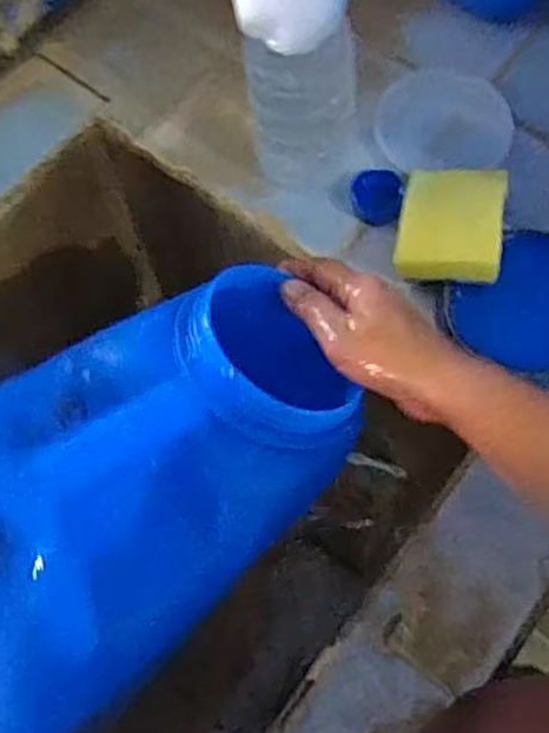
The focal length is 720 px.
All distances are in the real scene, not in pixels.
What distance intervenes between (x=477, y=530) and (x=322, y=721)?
0.16 metres

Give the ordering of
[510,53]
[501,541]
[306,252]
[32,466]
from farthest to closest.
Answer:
[510,53] → [306,252] → [501,541] → [32,466]

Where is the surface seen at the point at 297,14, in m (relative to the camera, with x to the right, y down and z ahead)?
(0.014, -0.211, 0.439)

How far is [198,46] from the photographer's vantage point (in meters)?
0.63

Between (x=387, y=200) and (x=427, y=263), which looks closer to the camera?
(x=427, y=263)

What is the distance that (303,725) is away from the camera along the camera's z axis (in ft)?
1.41

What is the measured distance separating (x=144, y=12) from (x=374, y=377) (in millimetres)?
439

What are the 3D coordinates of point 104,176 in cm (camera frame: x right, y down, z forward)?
(-15.6, -17.5, 67.2)

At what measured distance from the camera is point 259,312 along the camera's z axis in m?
0.47

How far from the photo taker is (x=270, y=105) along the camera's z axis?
50.9 centimetres

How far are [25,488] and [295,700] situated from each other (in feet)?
0.80

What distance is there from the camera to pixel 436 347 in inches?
15.35

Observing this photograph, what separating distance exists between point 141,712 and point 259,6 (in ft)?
2.06

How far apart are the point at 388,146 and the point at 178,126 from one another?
0.582 ft

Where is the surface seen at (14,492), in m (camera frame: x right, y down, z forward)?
(-0.103, 0.050, 0.287)

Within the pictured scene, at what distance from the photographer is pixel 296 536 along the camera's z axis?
2.420 feet

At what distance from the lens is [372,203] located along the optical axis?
0.56m

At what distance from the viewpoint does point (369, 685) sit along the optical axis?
0.43 m

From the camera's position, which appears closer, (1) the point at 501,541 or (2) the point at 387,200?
(1) the point at 501,541

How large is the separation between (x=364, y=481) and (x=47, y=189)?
42.5 cm

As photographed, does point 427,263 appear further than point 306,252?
No

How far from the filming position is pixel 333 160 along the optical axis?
1.927ft

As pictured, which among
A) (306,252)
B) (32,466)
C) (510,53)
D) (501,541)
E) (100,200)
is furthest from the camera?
(100,200)
